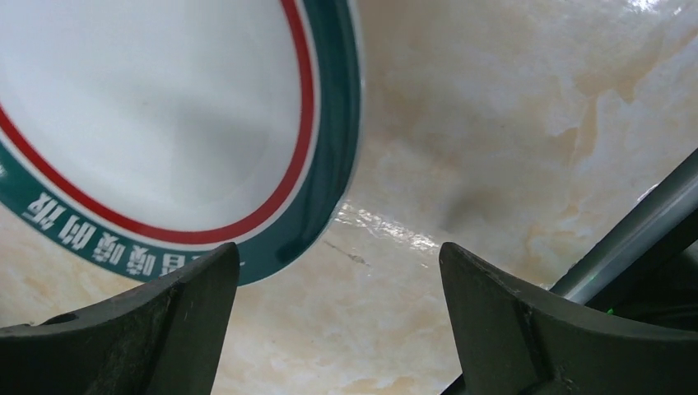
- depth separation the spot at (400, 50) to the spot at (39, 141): 2 inches
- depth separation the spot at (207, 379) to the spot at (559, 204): 1 inch
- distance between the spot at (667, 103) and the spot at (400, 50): 4 inches
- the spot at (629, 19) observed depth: 4 inches
